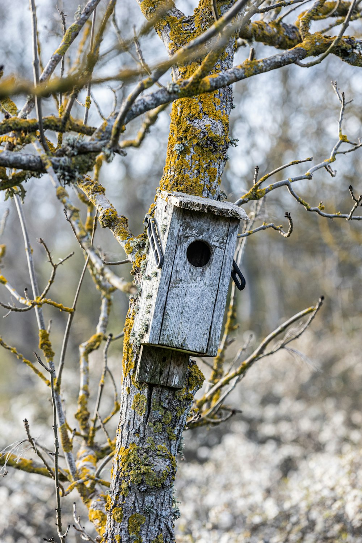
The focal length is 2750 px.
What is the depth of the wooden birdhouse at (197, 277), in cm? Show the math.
Edges: (201, 197), (158, 385)
Physical size ≈ 30.4 cm
Size in pixels = √((201 - 158)² + (385 - 197)²) = 193 px
Distance = focal length × physical size / size in pixels = 2750 × 30.4 / 193 = 433.2 cm
